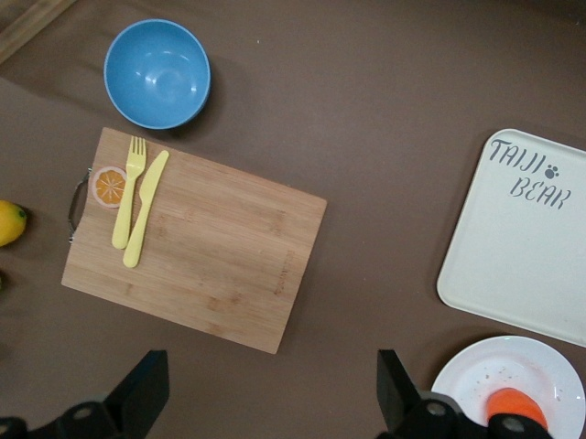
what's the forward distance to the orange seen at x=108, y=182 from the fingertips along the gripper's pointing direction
13.3 in
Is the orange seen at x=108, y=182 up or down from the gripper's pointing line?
up
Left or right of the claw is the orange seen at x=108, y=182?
left
